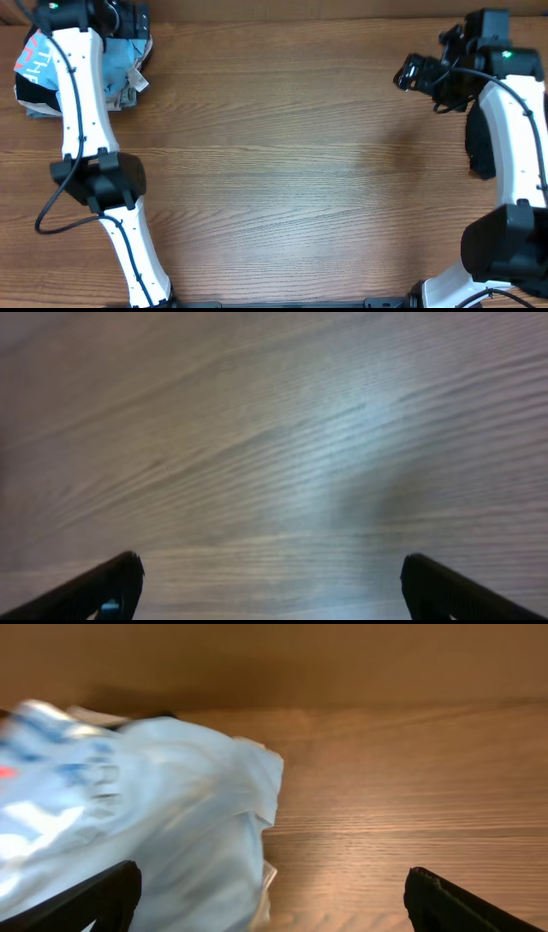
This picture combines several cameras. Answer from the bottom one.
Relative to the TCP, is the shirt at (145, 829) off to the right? No
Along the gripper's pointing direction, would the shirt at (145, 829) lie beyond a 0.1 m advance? No
